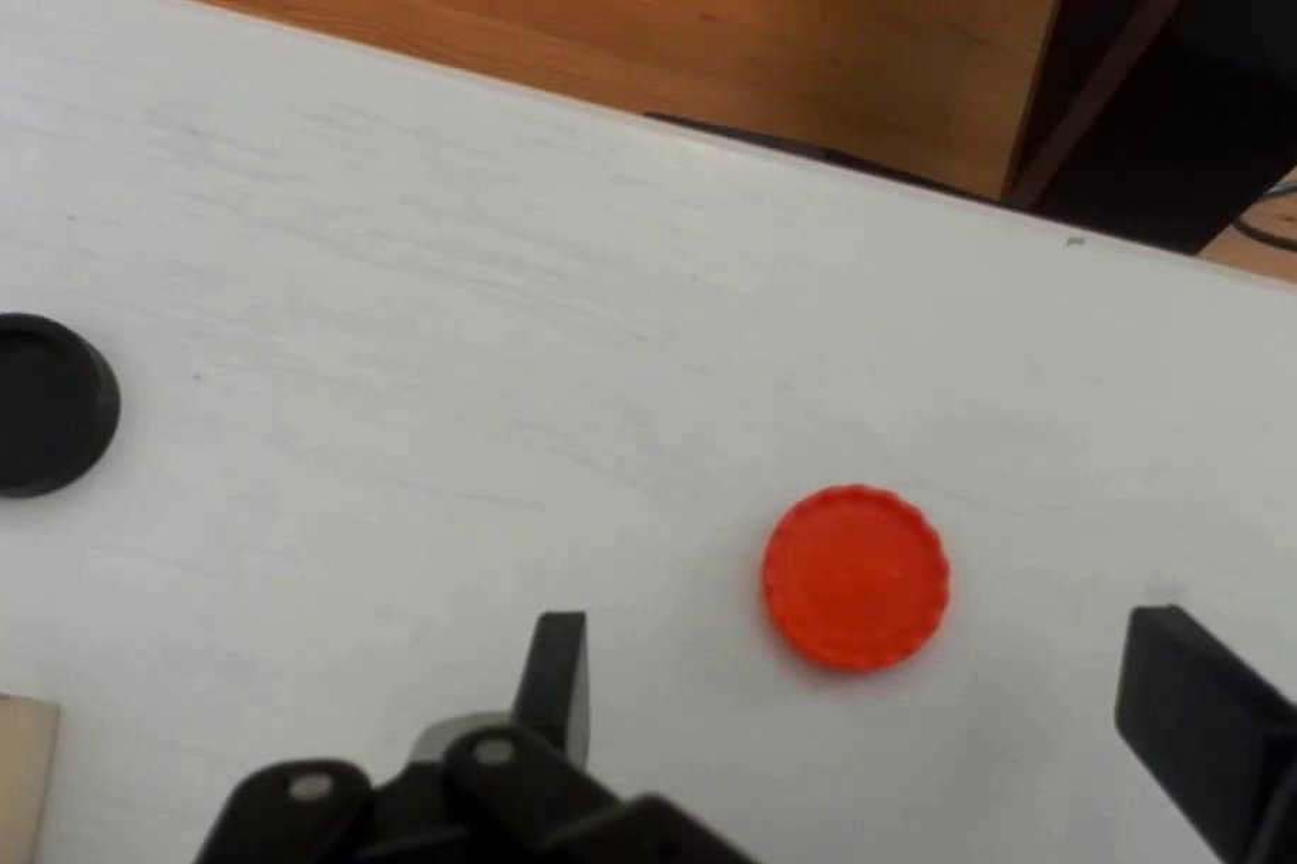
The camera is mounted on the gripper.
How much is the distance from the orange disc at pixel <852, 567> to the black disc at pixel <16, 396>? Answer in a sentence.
Between the orange disc at pixel <852, 567> and the black disc at pixel <16, 396>, the distance is 0.146m.
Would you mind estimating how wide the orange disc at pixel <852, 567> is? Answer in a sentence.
In reality, the orange disc at pixel <852, 567> is 0.032m wide.
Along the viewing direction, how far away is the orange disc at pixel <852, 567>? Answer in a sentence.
The distance from the camera to the orange disc at pixel <852, 567> is 0.179m.
